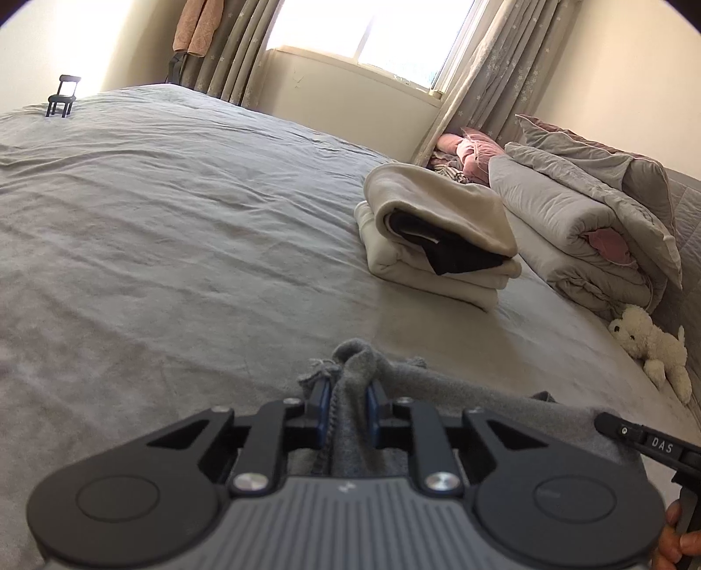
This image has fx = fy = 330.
3D dist pixel <73, 225> to pixel <268, 88> ... 2.3 metres
pixel <499, 87> z distance from camera ... 1.7 metres
nearest pick (pixel <617, 369>, pixel <383, 122>) ... Pixel <617, 369>
d(pixel <499, 87>, pixel <384, 126>) ... 0.9 metres
pixel <442, 310>–pixel <383, 122> distance ... 2.2 metres
distance camera to pixel <268, 88> ... 1.9 metres
depth of pixel <442, 310> ... 0.3 metres
pixel <73, 225> observed depth ... 0.2 metres
